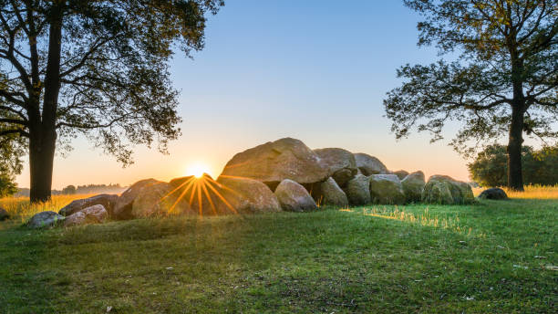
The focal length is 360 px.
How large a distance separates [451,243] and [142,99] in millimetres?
14713

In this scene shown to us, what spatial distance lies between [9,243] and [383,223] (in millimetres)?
8952

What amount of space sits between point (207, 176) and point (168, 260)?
23.4ft

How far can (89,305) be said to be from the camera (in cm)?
455

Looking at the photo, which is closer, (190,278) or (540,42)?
(190,278)

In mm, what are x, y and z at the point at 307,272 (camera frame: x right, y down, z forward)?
(428, 1719, 5422)

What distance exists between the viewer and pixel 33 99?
16.2 meters

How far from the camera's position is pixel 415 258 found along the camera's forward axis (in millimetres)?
5996

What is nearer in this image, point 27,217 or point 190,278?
point 190,278

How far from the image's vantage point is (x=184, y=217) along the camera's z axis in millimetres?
10867

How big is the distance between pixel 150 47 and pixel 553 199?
19.3 m

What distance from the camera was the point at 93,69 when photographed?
16.8 metres

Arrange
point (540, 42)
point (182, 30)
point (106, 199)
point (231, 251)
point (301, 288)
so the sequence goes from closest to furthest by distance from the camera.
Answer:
point (301, 288)
point (231, 251)
point (106, 199)
point (182, 30)
point (540, 42)

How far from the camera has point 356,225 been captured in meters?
8.91

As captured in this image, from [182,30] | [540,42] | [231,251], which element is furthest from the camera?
[540,42]

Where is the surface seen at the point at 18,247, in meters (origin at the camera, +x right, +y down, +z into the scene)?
(-5.70, 1.99, 7.97)

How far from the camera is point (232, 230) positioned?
898 cm

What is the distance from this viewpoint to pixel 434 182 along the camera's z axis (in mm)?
15641

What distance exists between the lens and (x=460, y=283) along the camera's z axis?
487 centimetres

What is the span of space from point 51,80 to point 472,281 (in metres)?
18.2

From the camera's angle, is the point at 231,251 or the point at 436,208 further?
the point at 436,208

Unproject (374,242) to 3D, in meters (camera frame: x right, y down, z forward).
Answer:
(1.89, 1.70, 7.23)

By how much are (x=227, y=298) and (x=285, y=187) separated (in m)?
8.61
